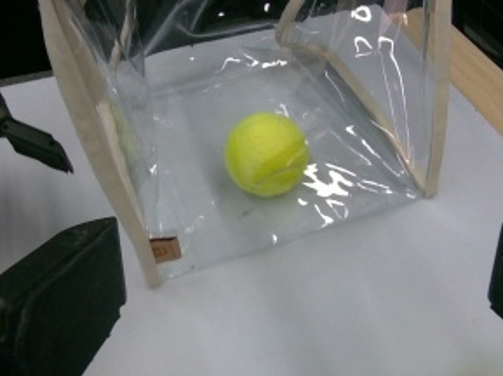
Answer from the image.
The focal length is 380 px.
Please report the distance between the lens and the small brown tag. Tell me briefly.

Its depth is about 24 centimetres.

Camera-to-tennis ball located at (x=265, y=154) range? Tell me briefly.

Maybe 28 centimetres.

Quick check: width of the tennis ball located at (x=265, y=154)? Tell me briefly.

Something like 6 centimetres.

